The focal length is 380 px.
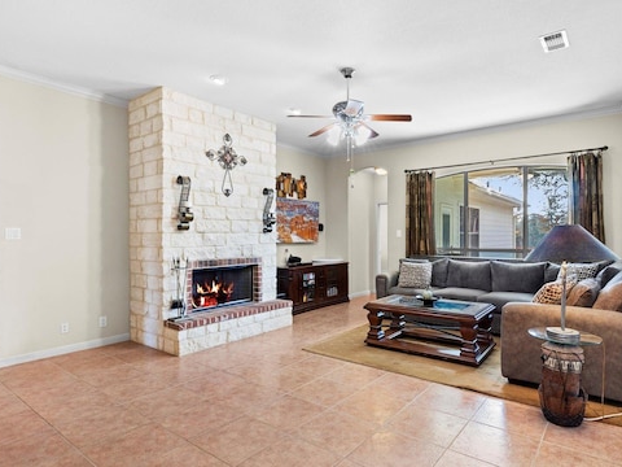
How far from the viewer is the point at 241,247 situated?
5126 millimetres

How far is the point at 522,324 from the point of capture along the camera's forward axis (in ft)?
9.87

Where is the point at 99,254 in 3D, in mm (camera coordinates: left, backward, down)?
(2424, -4563, 247)

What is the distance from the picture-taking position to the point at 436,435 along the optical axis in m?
2.37

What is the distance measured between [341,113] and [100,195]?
294 centimetres

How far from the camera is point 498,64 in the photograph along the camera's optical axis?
11.6 feet

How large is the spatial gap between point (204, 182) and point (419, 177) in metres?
3.55

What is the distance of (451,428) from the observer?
2.44 meters

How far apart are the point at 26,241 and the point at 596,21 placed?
546 cm

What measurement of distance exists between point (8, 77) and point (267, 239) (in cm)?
325

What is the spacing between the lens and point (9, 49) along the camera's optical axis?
139 inches

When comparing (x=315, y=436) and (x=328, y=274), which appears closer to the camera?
(x=315, y=436)

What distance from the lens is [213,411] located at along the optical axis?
9.18ft

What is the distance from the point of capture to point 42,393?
3.23 m

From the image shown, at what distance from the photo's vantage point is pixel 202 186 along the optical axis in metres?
4.69

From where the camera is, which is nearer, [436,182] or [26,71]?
[26,71]

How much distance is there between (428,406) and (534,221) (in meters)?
3.81

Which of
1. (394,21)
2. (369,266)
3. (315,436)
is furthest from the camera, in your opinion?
(369,266)

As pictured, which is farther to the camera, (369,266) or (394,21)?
(369,266)

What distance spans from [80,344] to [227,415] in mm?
2569

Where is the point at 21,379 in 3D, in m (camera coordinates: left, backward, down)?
(2.56, -3.57, 1.30)

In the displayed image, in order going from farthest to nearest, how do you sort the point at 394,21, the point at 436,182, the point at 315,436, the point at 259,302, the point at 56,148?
the point at 436,182, the point at 259,302, the point at 56,148, the point at 394,21, the point at 315,436

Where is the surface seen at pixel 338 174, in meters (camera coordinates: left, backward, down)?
(-0.57, -7.59, -1.17)
